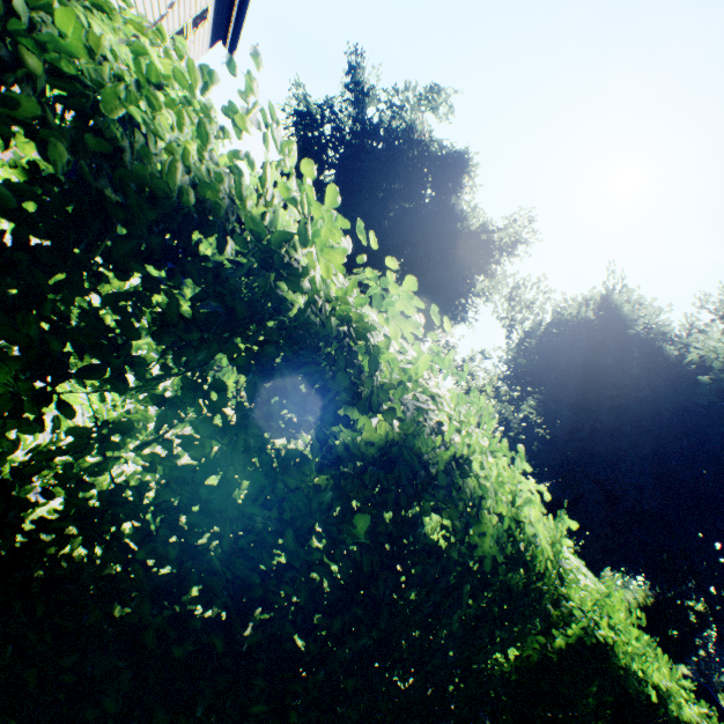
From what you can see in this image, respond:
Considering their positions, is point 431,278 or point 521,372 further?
point 431,278

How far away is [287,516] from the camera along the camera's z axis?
1.10 meters

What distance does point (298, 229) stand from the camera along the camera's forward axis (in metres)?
1.02

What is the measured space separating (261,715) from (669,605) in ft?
228

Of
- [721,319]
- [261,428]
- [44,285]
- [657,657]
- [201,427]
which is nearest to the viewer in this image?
[44,285]

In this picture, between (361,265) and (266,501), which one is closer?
(266,501)

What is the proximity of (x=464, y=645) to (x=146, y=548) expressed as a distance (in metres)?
2.24

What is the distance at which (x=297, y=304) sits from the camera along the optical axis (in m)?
1.79

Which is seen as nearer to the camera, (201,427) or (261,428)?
(201,427)

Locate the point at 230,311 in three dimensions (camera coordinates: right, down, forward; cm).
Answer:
(-37, -14, 103)

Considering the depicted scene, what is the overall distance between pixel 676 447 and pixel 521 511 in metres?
22.4

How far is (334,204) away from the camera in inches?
42.3

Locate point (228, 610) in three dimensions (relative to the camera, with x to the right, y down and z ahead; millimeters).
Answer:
(-527, 976, 1463)

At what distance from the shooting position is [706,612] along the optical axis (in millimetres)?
53876

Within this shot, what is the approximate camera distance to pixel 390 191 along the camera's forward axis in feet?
109

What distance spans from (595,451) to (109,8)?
23.9m

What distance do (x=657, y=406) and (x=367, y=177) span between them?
1135 inches

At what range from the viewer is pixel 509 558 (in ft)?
6.23

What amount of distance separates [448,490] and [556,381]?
23015 mm

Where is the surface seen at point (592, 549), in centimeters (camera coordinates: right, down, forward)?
(1496, 1217, 2416)

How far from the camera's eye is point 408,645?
2044 millimetres

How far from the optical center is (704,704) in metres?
5.72

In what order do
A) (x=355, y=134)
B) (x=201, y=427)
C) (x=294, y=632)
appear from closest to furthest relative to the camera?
(x=201, y=427), (x=294, y=632), (x=355, y=134)
